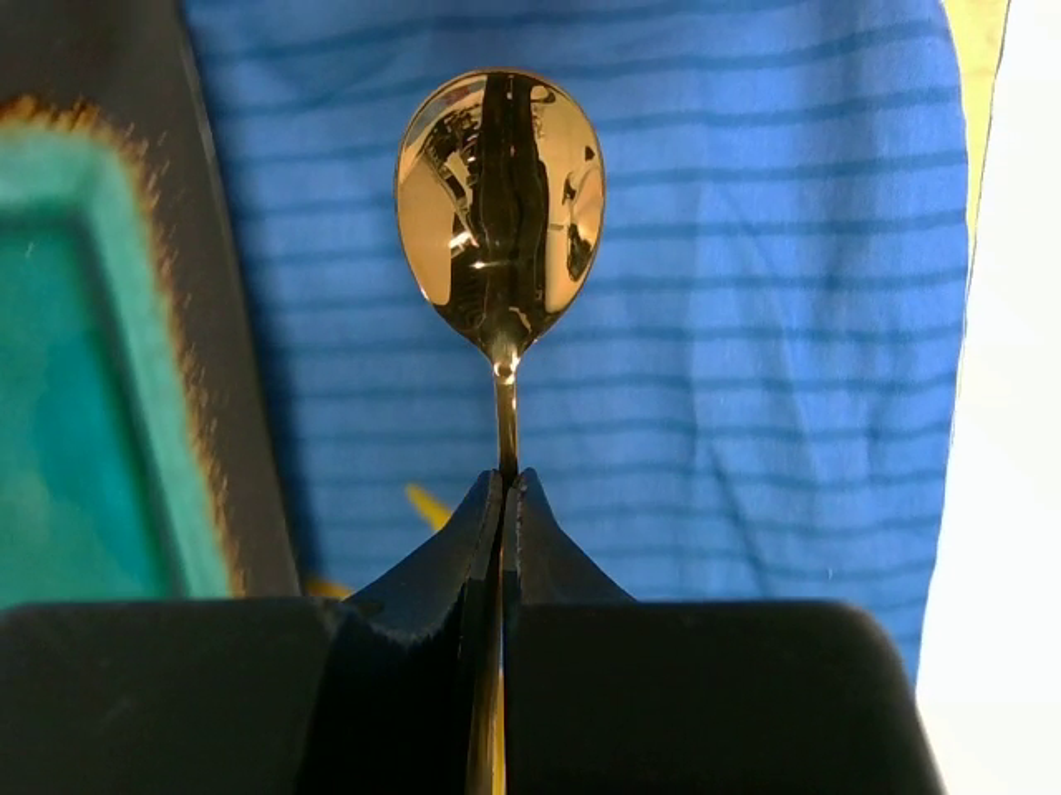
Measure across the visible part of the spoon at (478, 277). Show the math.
True size ~ 3.3 cm
Edge pixels: (415, 277), (586, 277)
Apparent size = 586 - 415 = 171 px
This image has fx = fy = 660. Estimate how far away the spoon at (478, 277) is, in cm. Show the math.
Distance = focal length * true size / apparent size = 660 * 3.3 / 171 = 12.7 cm
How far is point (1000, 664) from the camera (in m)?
0.174
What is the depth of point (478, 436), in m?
0.165
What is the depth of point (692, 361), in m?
0.152
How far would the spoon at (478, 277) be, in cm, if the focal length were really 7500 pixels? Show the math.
Distance = focal length * true size / apparent size = 7500 * 3.3 / 171 = 144.7 cm
